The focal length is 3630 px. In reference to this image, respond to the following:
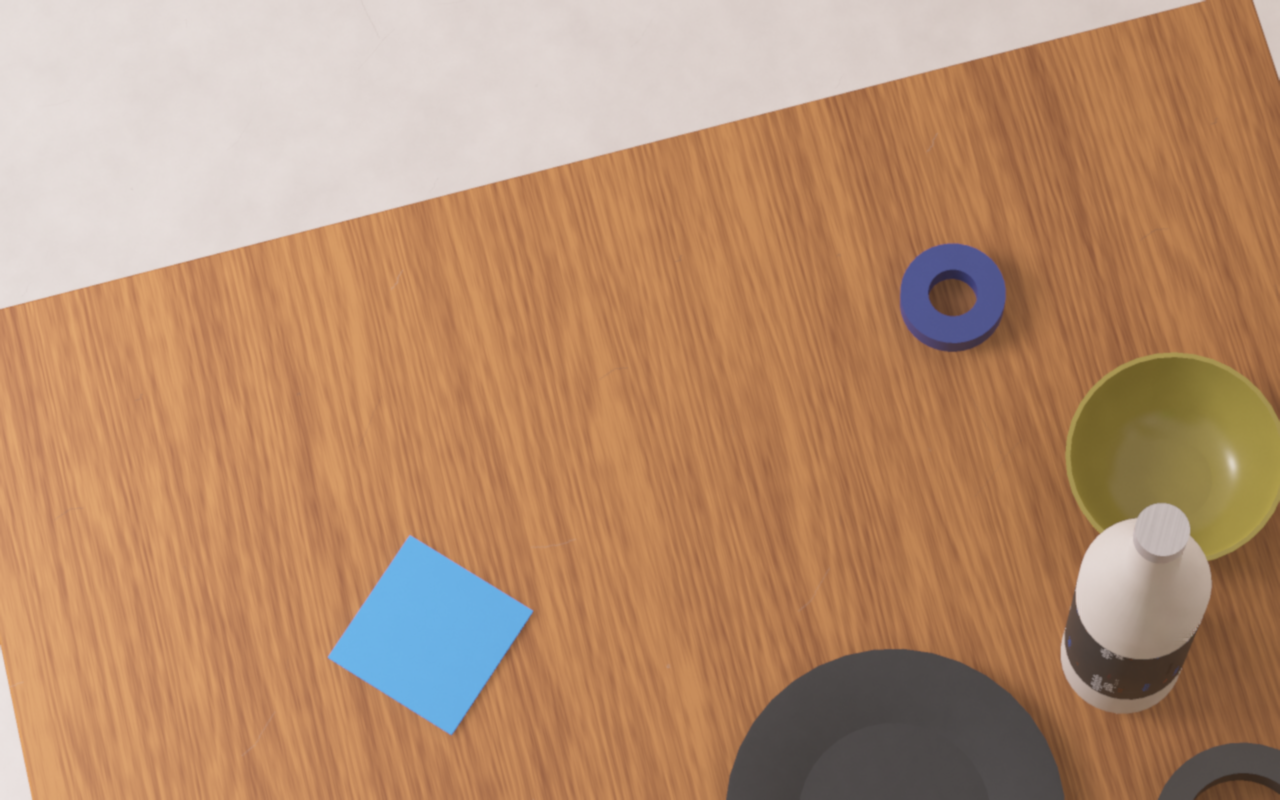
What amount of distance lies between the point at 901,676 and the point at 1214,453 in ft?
0.815

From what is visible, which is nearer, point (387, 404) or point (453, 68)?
point (387, 404)

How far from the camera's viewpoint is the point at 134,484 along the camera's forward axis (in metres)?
2.347

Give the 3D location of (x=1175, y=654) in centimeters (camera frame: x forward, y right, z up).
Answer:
(214.0, 31.6, -15.0)

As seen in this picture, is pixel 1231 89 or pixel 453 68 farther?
pixel 453 68

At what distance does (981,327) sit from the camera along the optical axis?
7.642ft

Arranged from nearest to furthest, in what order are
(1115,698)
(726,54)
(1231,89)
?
1. (1115,698)
2. (1231,89)
3. (726,54)

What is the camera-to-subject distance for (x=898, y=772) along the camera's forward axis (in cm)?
226.2

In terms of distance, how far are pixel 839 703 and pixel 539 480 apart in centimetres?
24.3

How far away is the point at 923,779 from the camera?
226.0 cm

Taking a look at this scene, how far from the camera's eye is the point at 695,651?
2.296 metres

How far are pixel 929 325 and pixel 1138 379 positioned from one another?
139 mm

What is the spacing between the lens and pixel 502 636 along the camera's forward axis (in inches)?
90.64

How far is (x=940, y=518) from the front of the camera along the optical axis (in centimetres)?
231.3

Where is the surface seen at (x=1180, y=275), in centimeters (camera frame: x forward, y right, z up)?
(235.3, 35.0, 8.1)

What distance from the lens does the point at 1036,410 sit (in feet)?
7.647

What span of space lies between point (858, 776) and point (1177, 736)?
201 millimetres
